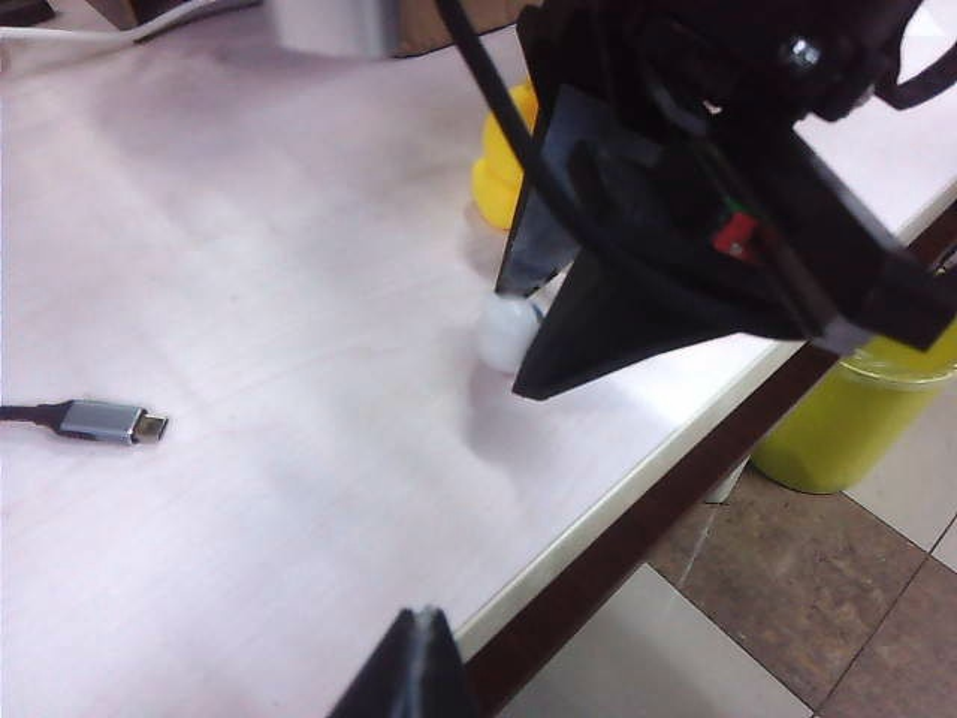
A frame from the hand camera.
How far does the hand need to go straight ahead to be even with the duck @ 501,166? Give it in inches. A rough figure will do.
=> 7 inches
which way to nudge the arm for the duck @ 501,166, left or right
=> right
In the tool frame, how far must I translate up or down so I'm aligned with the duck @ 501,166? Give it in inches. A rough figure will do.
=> up 1 inch
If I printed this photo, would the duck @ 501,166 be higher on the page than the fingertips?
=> yes
